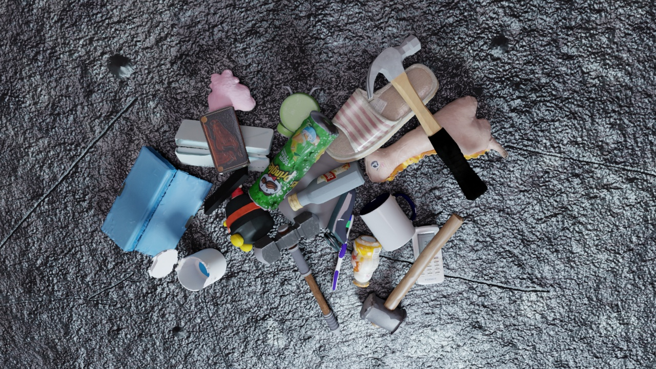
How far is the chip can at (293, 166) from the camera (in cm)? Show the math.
Opposite edges: (328, 118), (258, 206)
Physical span parallel to the image plane ≈ 22.6 cm
Apparent span = sqrt((328 - 258)^2 + (206 - 118)^2) = 112 px
Focal length ≈ 470 px
Distance from the camera = focal length * physical span / apparent span = 470 * 22.6 / 112 = 94.8 cm
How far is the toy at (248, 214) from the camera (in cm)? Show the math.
Opposite edges: (231, 193), (271, 229)
Physical span parallel to the image plane ≈ 11.5 cm
Apparent span = sqrt((271 - 231)^2 + (229 - 193)^2) = 54 px
Distance from the camera = focal length * physical span / apparent span = 470 * 11.5 / 54 = 100.1 cm
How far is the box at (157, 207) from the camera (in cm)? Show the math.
Opposite edges: (173, 167), (124, 250)
Physical span parallel to the image plane ≈ 21.3 cm
Apparent span = sqrt((173 - 124)^2 + (250 - 167)^2) = 96 px
Distance from the camera = focal length * physical span / apparent span = 470 * 21.3 / 96 = 104.3 cm
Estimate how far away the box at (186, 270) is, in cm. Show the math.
Opposite edges: (148, 271), (226, 269)
Physical span parallel to the image plane ≈ 16.8 cm
Apparent span = sqrt((226 - 148)^2 + (271 - 269)^2) = 78 px
Distance from the camera = focal length * physical span / apparent span = 470 * 16.8 / 78 = 101.2 cm
